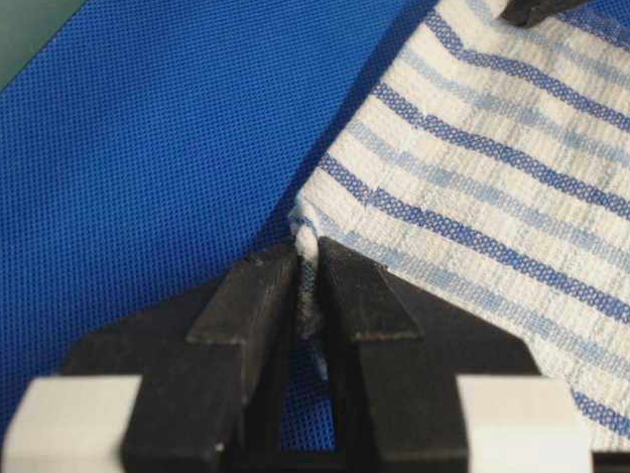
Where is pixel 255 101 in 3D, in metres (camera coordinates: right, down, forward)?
(-0.017, -0.039, 0.184)

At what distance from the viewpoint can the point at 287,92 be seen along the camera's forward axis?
7.29 inches

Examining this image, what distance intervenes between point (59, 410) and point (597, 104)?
0.16 meters

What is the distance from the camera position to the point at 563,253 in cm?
16.5

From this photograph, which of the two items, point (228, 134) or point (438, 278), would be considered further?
point (228, 134)

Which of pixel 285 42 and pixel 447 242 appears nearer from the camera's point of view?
pixel 447 242

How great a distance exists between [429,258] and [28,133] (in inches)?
4.63

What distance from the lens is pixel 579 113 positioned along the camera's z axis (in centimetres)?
18.0

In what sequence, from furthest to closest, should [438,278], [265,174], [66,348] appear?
[265,174] > [438,278] > [66,348]

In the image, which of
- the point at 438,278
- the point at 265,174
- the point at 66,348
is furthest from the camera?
the point at 265,174

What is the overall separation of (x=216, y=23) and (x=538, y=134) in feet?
0.33

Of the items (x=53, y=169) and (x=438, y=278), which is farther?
(x=53, y=169)

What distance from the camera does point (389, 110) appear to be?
17.5 centimetres

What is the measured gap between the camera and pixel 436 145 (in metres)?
0.18

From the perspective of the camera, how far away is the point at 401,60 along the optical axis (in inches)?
7.02

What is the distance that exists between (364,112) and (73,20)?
96mm

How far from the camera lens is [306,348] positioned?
15.7 centimetres

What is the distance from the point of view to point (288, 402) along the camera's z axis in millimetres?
153

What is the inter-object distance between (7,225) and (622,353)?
0.15 metres

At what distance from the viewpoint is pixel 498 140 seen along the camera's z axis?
176 mm

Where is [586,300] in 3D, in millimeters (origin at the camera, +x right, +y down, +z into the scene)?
(68, 16, 161)

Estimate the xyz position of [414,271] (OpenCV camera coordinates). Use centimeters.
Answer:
(2.5, 0.9, 16.2)
